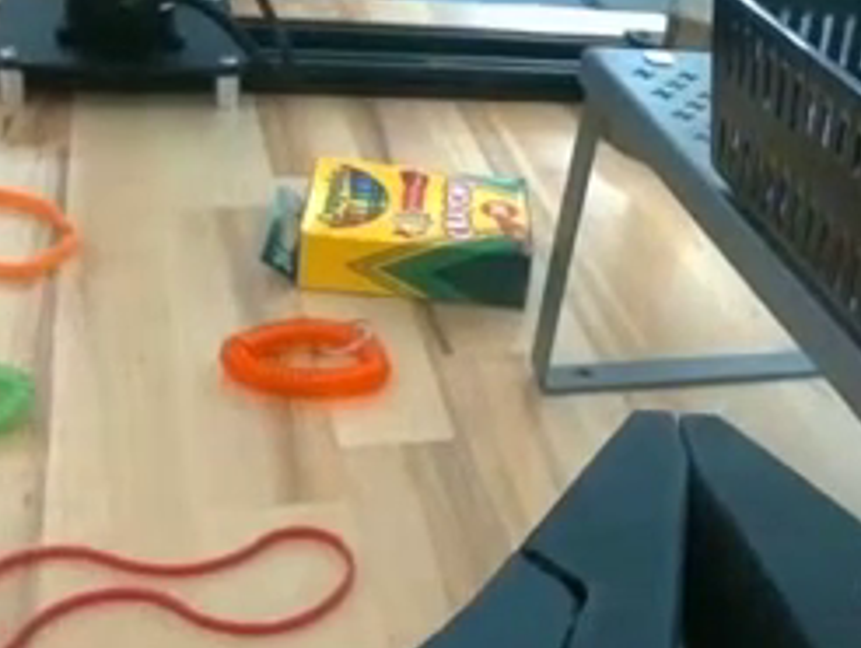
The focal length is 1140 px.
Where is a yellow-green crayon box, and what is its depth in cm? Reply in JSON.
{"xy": [421, 236], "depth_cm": 47.6}
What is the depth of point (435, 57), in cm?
69.0
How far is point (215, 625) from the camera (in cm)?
31.7
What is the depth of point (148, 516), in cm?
34.9
